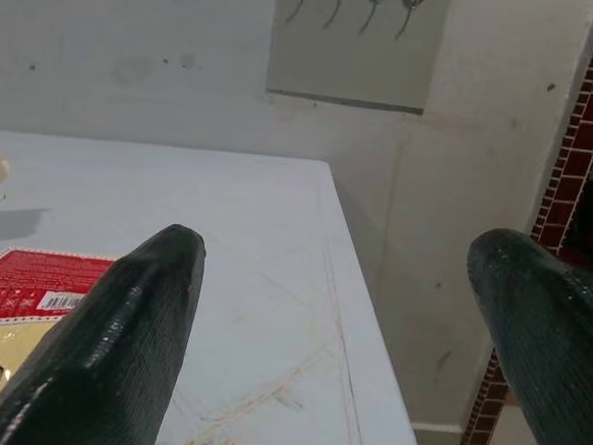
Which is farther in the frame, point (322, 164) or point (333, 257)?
point (322, 164)

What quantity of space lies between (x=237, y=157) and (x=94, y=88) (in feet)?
1.066

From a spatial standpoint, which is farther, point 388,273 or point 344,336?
point 388,273

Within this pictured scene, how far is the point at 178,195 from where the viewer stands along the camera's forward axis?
1.677 feet

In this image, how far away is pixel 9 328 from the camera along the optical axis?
0.208m

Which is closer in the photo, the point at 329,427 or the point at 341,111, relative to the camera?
the point at 329,427

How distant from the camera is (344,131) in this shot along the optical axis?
2.611 ft

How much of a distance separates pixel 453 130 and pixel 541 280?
78.6 cm

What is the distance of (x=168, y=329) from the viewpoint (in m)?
0.077

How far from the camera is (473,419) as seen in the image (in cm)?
97.7

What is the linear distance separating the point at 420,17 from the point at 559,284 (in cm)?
76.5

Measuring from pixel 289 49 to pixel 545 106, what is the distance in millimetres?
497

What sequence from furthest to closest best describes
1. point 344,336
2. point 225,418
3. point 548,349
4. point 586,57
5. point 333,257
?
point 586,57, point 333,257, point 344,336, point 225,418, point 548,349

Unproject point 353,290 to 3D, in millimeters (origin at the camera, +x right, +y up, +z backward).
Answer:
(45, -54, -326)

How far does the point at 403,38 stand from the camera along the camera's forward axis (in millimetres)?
731

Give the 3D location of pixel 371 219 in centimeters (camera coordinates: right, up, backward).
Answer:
(15.3, 0.7, -84.4)

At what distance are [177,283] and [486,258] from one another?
2.69 inches

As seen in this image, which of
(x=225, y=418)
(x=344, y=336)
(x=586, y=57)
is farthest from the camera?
(x=586, y=57)

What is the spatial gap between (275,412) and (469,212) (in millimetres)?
744

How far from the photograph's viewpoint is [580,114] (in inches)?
29.41

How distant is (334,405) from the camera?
0.208 m

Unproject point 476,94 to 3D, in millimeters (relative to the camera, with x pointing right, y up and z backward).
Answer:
(339, 242, -769)

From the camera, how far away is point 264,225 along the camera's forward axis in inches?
17.38
